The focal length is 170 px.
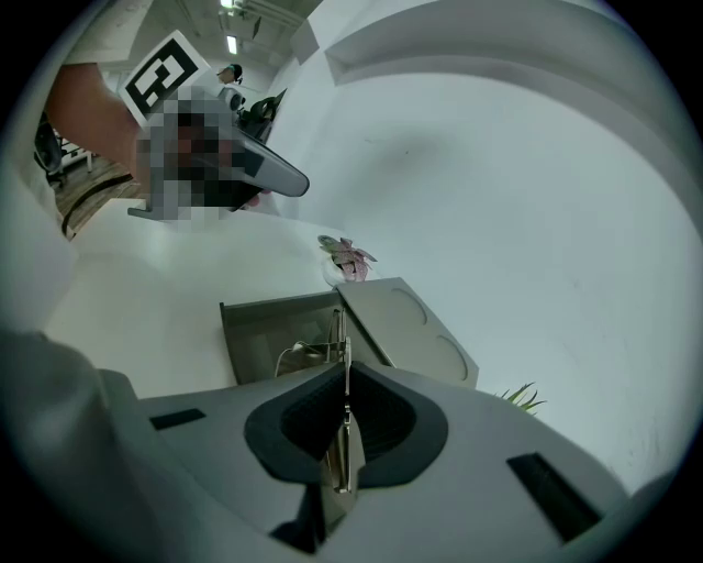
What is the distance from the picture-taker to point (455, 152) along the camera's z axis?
263 millimetres

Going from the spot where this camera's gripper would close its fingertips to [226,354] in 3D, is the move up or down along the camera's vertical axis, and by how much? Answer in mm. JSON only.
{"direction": "down", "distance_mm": 22}

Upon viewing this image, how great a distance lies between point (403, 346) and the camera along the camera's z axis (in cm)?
19.8

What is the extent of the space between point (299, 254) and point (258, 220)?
0.133 meters

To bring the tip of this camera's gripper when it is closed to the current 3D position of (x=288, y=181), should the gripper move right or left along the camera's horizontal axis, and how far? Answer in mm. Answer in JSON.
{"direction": "left", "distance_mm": 48}

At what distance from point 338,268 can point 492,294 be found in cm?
27.1

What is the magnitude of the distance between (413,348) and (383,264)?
0.805 feet

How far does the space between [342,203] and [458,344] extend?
52.0 cm

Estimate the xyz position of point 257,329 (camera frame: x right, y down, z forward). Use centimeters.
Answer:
(-10.3, 5.6, 16.8)

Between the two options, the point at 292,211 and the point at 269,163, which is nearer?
the point at 269,163

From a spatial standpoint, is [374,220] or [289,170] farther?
[374,220]

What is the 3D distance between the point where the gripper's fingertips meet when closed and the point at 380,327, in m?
0.109

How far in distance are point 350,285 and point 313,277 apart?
8.4 centimetres

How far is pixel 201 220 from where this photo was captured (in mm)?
239

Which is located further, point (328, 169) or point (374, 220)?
point (328, 169)

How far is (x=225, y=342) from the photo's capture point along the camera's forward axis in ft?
0.469

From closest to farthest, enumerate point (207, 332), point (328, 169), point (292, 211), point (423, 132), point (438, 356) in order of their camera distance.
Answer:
point (207, 332)
point (438, 356)
point (423, 132)
point (328, 169)
point (292, 211)

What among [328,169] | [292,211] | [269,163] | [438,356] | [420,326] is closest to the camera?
[269,163]

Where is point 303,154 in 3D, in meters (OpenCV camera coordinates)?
(-0.268, -0.731, 0.813)

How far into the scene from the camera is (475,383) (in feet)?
0.662

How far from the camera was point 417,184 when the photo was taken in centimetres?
33.4

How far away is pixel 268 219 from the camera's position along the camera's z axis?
35.7cm

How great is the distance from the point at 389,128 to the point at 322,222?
0.401m

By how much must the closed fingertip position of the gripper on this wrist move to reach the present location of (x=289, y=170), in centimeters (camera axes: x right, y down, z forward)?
(-4.6, -14.8, 1.8)

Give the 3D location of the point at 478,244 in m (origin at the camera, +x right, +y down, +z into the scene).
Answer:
(0.233, -0.063, 0.252)

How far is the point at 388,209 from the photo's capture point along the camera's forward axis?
0.398 m

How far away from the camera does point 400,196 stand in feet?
1.217
